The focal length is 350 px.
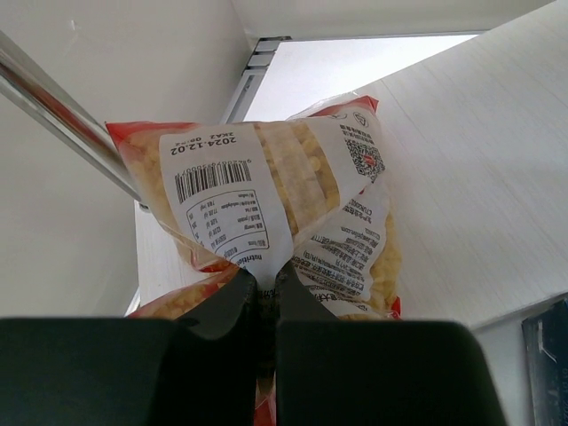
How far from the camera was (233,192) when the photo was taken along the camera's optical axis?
13.6 centimetres

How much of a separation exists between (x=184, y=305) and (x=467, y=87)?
0.819ft

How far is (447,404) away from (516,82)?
285mm

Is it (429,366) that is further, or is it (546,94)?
(546,94)

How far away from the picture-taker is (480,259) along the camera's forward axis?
196 millimetres

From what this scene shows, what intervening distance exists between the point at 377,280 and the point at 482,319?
0.067m

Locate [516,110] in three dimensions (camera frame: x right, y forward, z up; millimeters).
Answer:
(158, 234, 72)

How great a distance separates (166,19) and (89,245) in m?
0.245

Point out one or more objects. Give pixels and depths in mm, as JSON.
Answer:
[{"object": "silver post", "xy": [62, 110], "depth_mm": 201}]

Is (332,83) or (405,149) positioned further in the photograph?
(332,83)

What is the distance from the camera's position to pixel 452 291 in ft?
0.630

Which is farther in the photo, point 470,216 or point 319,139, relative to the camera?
point 470,216

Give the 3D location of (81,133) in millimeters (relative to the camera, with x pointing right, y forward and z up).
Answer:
(-126, 214, 51)

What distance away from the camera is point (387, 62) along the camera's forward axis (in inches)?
15.29

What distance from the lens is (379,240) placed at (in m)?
0.167

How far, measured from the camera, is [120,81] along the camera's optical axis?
32.7 cm

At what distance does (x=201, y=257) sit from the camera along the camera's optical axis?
13.8 cm

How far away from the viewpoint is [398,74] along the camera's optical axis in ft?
0.913
